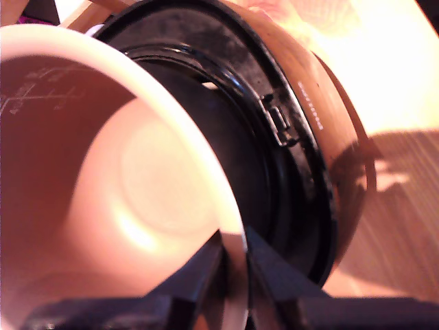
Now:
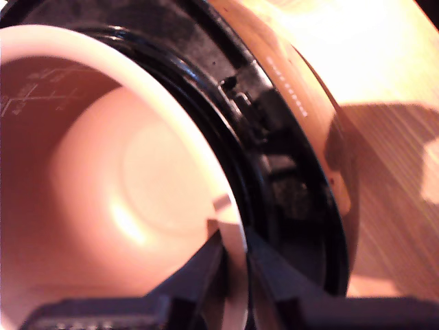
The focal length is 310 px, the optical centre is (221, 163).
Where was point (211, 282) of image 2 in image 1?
on the gripper
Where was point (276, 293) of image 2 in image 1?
on the gripper
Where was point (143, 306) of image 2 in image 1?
on the gripper
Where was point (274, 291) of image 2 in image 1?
on the gripper
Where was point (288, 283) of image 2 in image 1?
on the gripper
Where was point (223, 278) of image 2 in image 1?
on the gripper
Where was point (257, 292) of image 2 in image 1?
on the gripper
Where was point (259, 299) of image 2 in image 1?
on the gripper
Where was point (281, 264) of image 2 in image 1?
on the gripper
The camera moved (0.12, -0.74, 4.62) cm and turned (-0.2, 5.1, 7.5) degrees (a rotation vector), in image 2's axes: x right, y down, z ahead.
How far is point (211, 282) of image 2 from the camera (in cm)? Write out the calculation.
Match in image 1: it moves with the camera, so can't triangulate
Depth by eye: about 9.1 cm
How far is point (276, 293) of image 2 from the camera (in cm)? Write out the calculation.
Match in image 1: it moves with the camera, so can't triangulate
Depth by eye: about 8.0 cm
